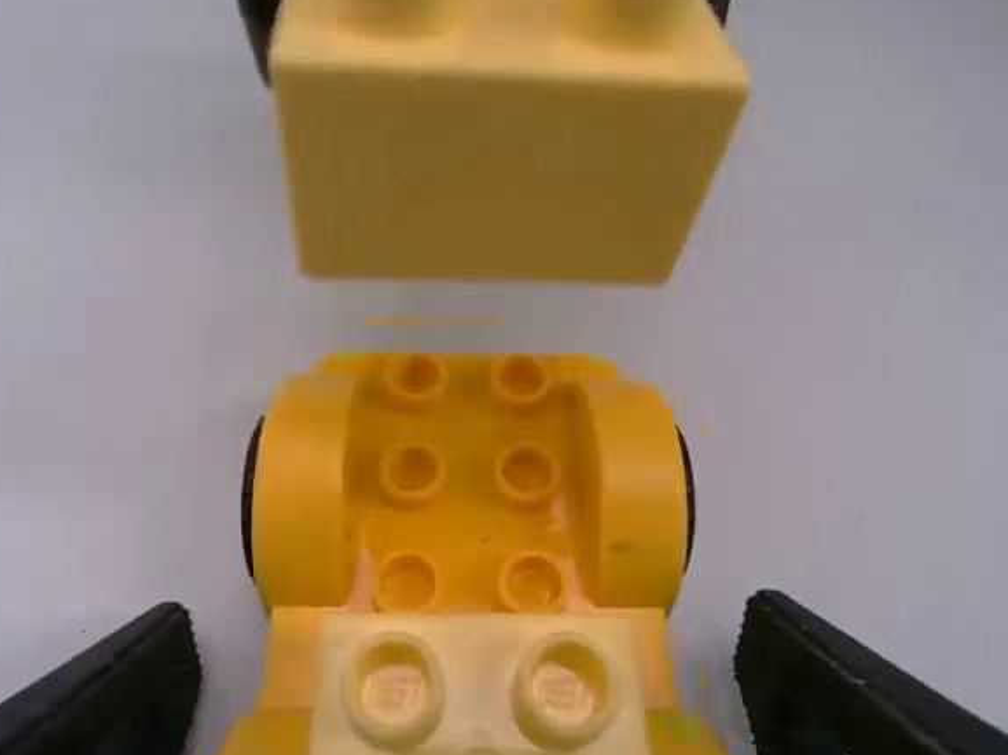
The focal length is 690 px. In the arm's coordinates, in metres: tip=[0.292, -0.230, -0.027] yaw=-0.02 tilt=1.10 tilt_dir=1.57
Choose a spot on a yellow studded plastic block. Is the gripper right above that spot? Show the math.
Yellow studded plastic block: pixel (509, 119)
Spot straight below the gripper: (467, 635)
Gap right in the image ≈ 0.005 m
Gap up in the image ≈ 0.014 m
Image right, in the arm's axes = (cos(yaw), sin(yaw)) = (cos(-0.02), sin(-0.02)) = (1.000, -0.020)
Image up, in the arm's axes = (-sin(yaw), cos(yaw)) = (0.020, 1.000)
Move = gap right · image right + gap up · image up = 0.005 · (1.000, -0.020) + 0.014 · (0.020, 1.000) = (0.005, 0.014) m
New position = tip + move = (0.292, -0.230) + (0.005, 0.014) = (0.297, -0.216) m
Distance to move = √(0.005² + 0.014²) = 0.015 m
Lined up (within 0.02 m)? 0.015 < 0.02, so yes
